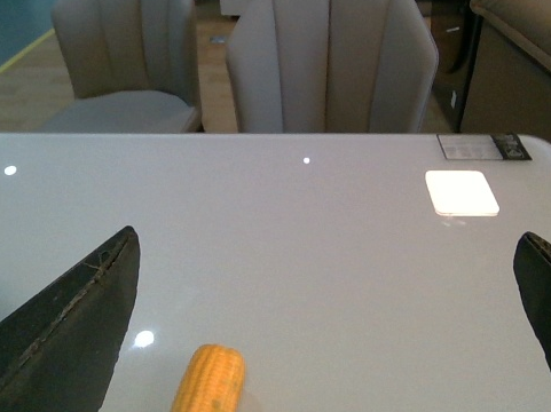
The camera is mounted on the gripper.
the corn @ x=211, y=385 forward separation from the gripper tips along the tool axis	5.5 inches
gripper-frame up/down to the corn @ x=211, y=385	11.0 inches down
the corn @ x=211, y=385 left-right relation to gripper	left
